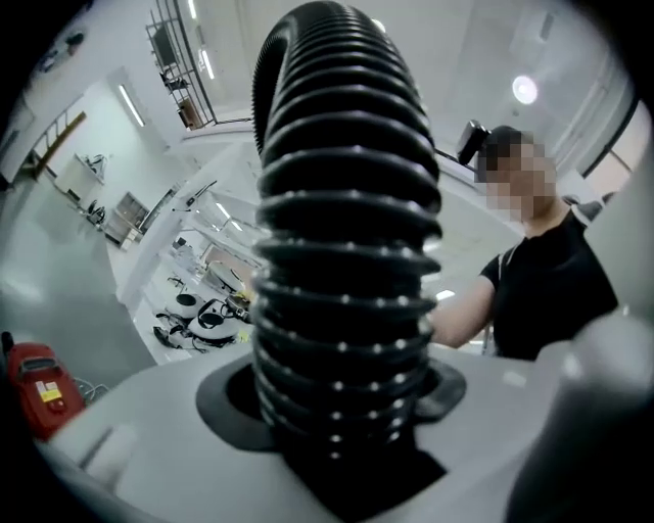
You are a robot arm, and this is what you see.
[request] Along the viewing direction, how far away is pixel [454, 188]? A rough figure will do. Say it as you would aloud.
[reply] Four feet
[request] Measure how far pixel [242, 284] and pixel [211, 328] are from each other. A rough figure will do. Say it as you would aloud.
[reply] Two feet
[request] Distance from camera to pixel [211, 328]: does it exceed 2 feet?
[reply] Yes
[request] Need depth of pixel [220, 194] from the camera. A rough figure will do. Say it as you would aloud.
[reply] Five feet
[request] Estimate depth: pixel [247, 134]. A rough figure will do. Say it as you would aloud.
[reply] Six feet
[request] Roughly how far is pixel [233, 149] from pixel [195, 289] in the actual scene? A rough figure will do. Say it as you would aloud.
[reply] Six feet
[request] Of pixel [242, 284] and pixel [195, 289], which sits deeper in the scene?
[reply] Pixel [242, 284]
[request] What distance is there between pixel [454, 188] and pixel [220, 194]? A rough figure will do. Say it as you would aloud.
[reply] Eight feet
